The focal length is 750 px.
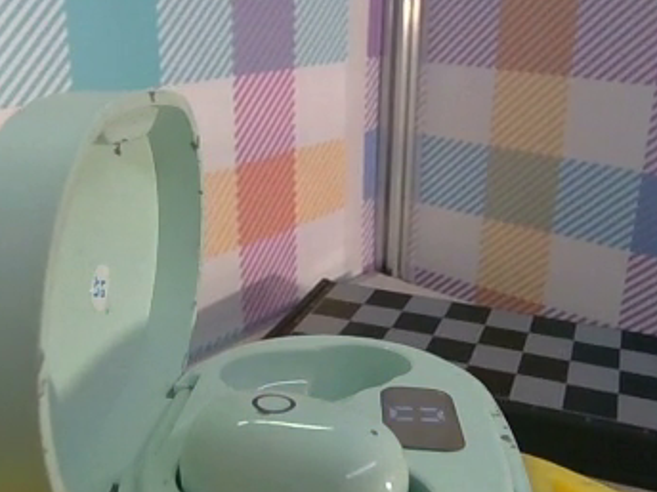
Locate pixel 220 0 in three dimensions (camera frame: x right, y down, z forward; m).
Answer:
(-0.100, -0.227, 0.686)

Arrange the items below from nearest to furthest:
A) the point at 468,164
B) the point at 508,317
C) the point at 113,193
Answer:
1. the point at 113,193
2. the point at 508,317
3. the point at 468,164

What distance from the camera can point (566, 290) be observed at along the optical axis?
0.86 metres

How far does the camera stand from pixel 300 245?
858 millimetres

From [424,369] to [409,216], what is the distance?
2.851 feet

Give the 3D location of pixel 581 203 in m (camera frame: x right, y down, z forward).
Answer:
(0.276, -0.047, 0.818)

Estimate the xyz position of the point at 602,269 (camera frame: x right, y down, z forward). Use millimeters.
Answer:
(300, 26, 823)

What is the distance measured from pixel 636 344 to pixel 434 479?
66.0cm

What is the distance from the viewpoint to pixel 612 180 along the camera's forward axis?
79.1cm

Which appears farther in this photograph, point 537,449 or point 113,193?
point 537,449

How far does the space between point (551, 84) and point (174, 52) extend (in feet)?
1.33

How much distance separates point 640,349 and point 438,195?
0.34m

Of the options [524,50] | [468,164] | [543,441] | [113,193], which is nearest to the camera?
[113,193]

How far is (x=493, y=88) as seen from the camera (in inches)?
33.47

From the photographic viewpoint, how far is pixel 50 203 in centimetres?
5.4

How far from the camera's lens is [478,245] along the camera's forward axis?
917 mm

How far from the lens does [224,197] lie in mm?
745

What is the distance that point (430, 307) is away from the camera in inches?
28.99

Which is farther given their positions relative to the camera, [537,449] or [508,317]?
[508,317]

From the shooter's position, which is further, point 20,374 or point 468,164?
point 468,164

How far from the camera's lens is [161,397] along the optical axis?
9.1 centimetres

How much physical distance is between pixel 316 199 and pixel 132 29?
31.3 cm

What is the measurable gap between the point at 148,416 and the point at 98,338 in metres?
0.01
